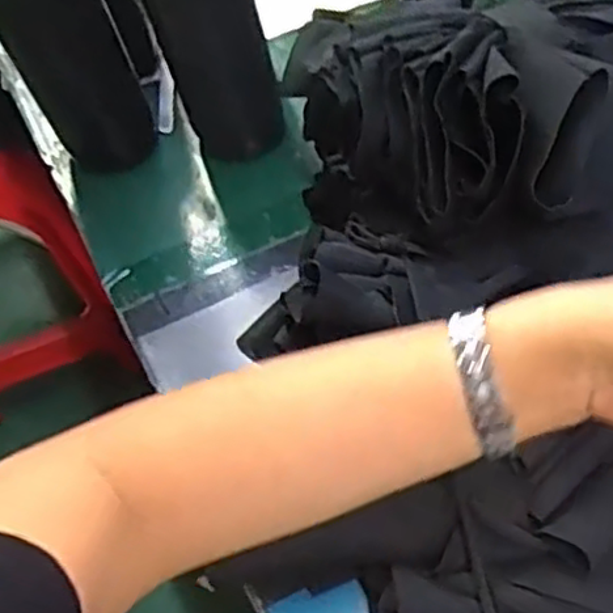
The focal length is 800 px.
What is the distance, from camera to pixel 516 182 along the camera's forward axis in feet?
1.260

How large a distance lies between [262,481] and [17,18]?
1.010 ft

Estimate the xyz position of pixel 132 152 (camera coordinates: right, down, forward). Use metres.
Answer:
(-0.110, -0.097, 0.571)

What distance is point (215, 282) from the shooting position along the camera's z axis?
1.728ft

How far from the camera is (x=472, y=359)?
30.4cm

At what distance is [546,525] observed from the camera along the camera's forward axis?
0.384 m

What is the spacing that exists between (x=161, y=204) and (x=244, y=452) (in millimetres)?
293

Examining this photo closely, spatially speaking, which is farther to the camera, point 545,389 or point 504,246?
point 504,246

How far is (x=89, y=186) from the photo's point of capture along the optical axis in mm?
573

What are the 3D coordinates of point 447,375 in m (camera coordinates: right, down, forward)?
(0.055, 0.027, 0.308)

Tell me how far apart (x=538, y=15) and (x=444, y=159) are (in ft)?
0.344

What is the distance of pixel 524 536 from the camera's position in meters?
0.381

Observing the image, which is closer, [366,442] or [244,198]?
[366,442]

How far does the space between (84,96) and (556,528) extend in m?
0.379

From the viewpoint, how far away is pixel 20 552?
260 millimetres

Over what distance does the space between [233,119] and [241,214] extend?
0.246 feet

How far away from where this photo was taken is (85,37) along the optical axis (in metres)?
0.515

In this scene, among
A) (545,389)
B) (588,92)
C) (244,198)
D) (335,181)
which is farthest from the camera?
(244,198)

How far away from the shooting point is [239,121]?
566 millimetres

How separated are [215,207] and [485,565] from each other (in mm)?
301

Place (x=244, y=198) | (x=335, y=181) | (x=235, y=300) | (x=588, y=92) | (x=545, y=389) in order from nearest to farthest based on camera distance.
(x=545, y=389) < (x=588, y=92) < (x=335, y=181) < (x=235, y=300) < (x=244, y=198)

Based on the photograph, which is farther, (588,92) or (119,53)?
(119,53)

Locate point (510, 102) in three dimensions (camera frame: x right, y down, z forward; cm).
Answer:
(9.4, -9.2, 37.5)
